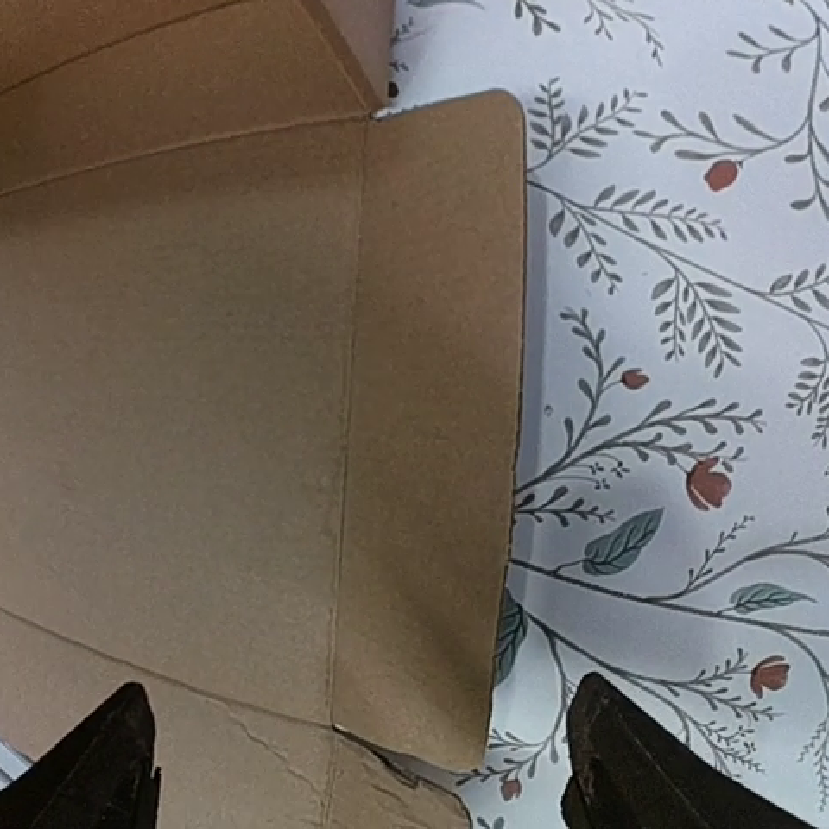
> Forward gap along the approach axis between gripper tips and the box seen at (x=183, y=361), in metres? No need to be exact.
Approximately 0.11 m
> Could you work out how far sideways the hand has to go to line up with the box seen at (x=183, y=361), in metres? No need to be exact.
Left by 0.05 m
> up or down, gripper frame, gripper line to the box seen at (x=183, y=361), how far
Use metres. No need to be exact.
Up by 0.03 m
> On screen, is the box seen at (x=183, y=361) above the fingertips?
Yes
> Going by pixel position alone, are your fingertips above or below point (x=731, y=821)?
Above
